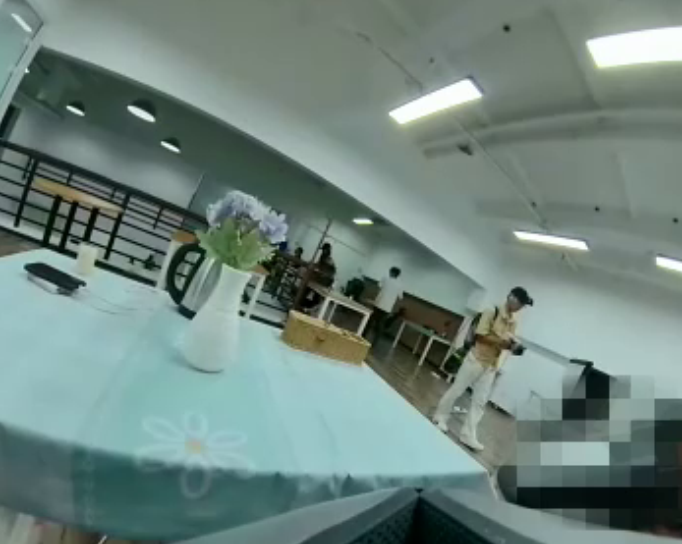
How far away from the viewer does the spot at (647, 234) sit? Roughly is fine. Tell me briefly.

I'd say 2.6 metres.

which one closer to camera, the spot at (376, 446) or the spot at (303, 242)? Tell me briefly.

It's the spot at (376, 446).

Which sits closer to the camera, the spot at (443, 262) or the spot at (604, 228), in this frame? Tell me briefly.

The spot at (604, 228) is in front.

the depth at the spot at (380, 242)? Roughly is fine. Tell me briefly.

Around 5.9 metres.

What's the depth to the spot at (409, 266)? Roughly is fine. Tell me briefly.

Somewhere near 5.9 metres.

